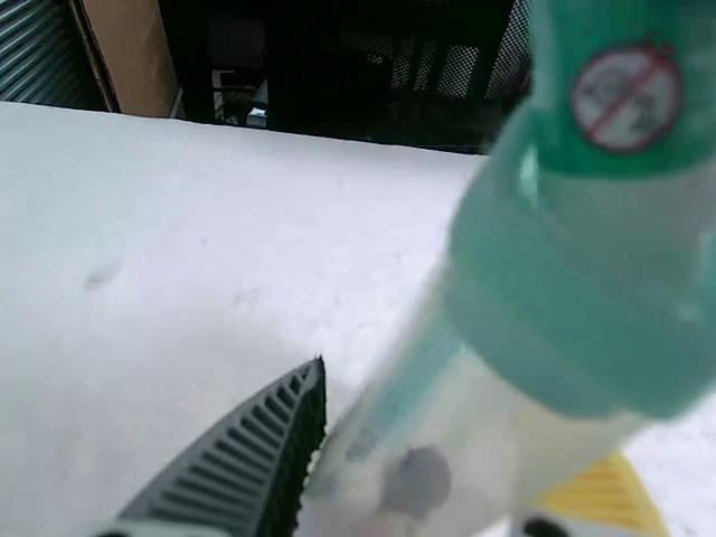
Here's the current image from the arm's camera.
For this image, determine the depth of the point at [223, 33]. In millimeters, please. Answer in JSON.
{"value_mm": 1394}
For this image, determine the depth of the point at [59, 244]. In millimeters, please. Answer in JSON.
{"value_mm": 329}
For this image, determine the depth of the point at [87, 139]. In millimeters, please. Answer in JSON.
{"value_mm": 417}
